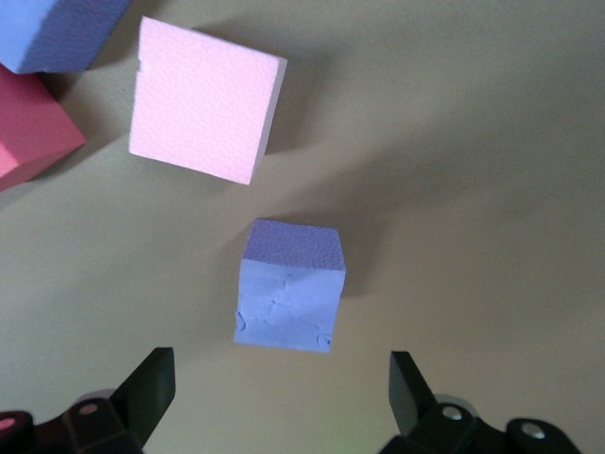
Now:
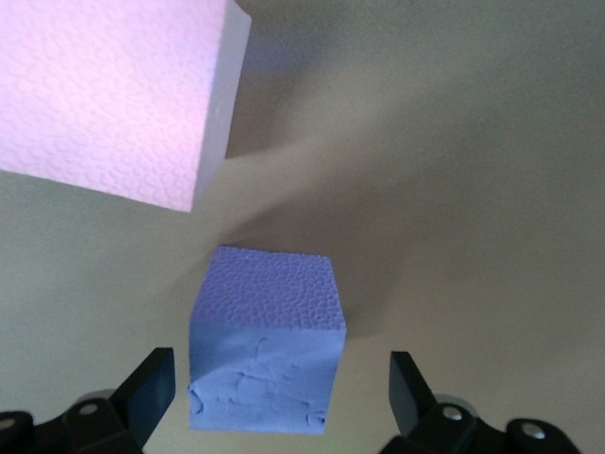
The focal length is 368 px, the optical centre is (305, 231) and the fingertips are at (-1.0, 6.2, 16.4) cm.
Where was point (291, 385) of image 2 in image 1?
[307, 312]
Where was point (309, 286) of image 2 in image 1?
[322, 245]
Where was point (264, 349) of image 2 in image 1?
[290, 283]
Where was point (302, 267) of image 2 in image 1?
[317, 234]
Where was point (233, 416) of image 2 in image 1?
[265, 334]
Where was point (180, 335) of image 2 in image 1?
[224, 286]
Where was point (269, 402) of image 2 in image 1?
[292, 324]
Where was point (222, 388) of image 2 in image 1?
[259, 311]
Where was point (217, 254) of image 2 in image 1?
[256, 224]
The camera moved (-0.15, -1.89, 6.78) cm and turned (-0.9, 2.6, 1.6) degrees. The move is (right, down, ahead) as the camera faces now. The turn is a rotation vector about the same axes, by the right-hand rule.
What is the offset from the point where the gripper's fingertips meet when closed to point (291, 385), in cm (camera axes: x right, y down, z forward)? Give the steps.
Match in image 1: (307, 312)
Lens distortion: small
Without the rotation = (307, 312) rotated by (0.9, -2.6, -1.6) degrees = (292, 306)
Shift in y = 306 - 385 = -79 px
Pixels from centre = 306 - 231 = 75 px
Depth = (focal length × move down - pixels from centre × move ahead) / shift = (368 × (-1.89) - 75 × 6.78) / (-79) = (-695.52 - 508.5) / (-79) = -1204.02 / (-79) = 15.2 cm
Right of the camera = (x - centre x) × depth / focal length = (291 - 305) × 15.2 / 368 = -0.6 cm
Down from the camera = (y - centre y) × depth / focal length = (385 - 231) × 15.2 / 368 = 6.4 cm
From the fingertips = (right, down, depth) - fingertips = (-0.6, 6.4, 15.2) - (-1.0, 6.2, 16.4) = (0.4, 0.2, -1.2) cm
Between the fingers? yes
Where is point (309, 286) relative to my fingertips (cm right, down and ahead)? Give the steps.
Match in image 1: (322, 245)
Lens distortion: small
Without the rotation = (322, 245) rotated by (0.9, -2.6, -1.6) degrees = (306, 239)
Shift in y = 239 - 286 = -47 px
Pixels from centre = 239 - 231 = 8 px
Depth = (focal length × move down - pixels from centre × move ahead) / shift = (368 × (-1.89) - 8 × 6.78) / (-47) = (-695.52 - 54.24) / (-47) = -749.76 / (-47) = 16.0 cm
Right of the camera = (x - centre x) × depth / focal length = (309 - 305) × 16.0 / 368 = 0.2 cm
Down from the camera = (y - centre y) × depth / focal length = (286 - 231) × 16.0 / 368 = 2.4 cm
From the fingertips = (right, down, depth) - fingertips = (0.2, 2.4, 16.0) - (-1.0, 6.2, 16.4) = (1.2, -3.8, -0.4) cm
Between the fingers? no
